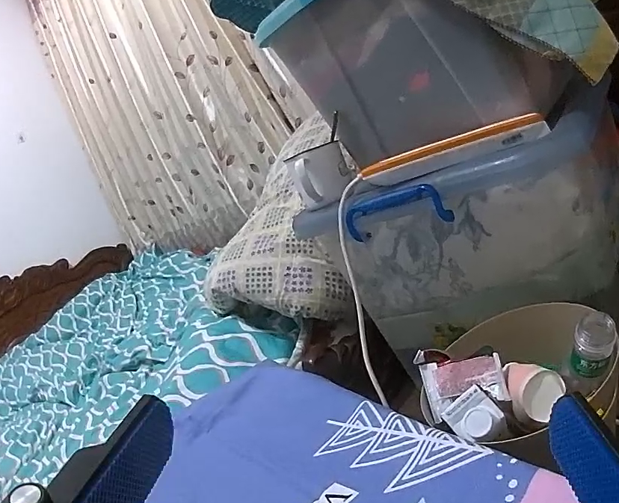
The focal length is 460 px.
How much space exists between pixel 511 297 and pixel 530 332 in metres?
0.072

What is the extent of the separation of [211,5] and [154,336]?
932mm

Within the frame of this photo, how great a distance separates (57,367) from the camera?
1.717 m

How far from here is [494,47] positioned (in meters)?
0.479

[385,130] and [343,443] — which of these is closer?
[343,443]

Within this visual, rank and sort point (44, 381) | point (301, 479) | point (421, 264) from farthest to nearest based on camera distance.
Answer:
point (44, 381) > point (421, 264) > point (301, 479)

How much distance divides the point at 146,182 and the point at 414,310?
1.897 m

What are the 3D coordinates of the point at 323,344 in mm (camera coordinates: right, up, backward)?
(24, -173, -845)

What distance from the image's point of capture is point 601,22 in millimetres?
387

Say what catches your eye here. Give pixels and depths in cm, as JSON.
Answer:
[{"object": "cup", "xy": [536, 390], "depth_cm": 38.8}]

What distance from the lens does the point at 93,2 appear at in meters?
1.841

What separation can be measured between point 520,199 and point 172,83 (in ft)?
5.375

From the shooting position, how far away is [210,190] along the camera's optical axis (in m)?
1.916

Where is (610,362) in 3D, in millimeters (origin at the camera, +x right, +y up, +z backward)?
(275, -101, -350)

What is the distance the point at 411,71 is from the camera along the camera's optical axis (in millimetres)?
556

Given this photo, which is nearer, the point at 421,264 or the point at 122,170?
the point at 421,264

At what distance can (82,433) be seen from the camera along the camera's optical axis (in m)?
0.957

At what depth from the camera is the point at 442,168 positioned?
20.51 inches
